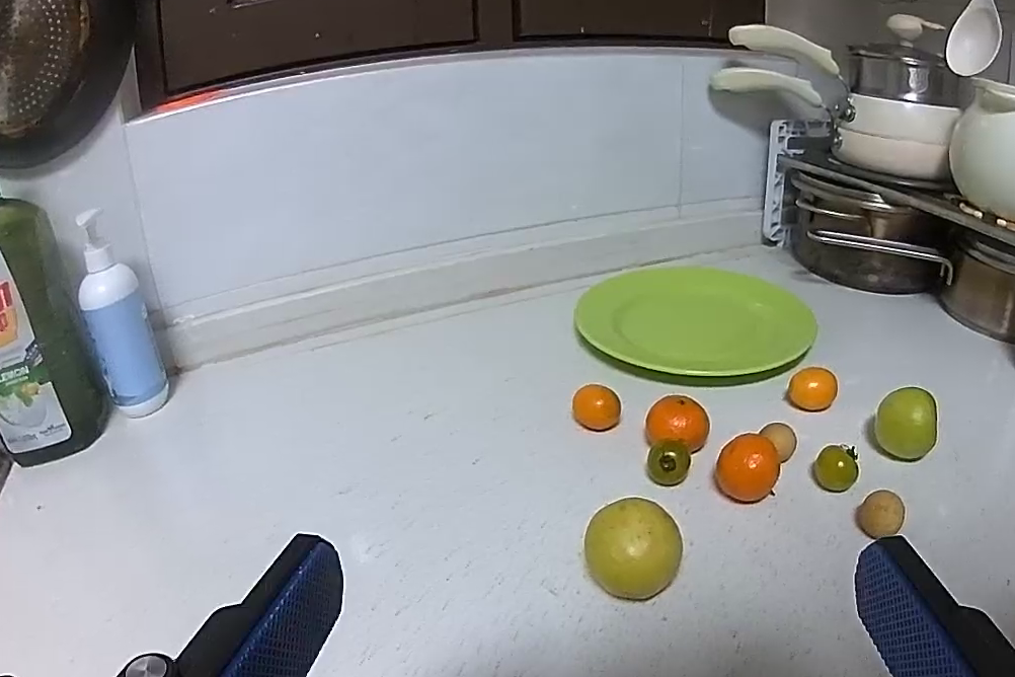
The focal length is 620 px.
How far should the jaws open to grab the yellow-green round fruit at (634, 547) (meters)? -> 0.052 m.
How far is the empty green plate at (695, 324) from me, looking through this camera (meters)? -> 0.581 m.
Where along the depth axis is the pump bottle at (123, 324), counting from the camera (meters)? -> 0.410 m.
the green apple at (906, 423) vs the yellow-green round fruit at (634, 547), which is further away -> The green apple.
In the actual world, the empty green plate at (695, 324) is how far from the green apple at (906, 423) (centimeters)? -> 24.3 cm.
